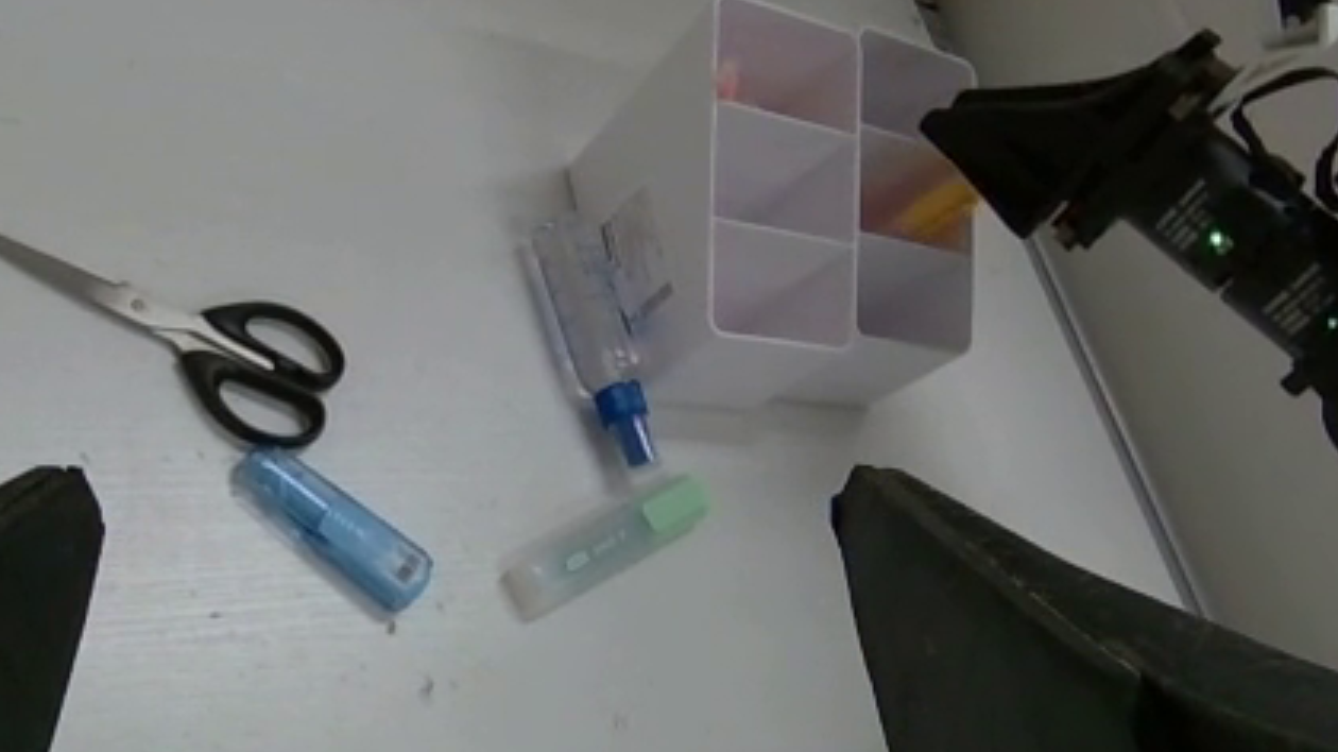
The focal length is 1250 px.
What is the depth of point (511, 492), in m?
0.541
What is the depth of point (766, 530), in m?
0.616
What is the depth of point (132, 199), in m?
0.508
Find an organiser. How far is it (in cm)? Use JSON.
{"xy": [750, 176], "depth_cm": 62.1}
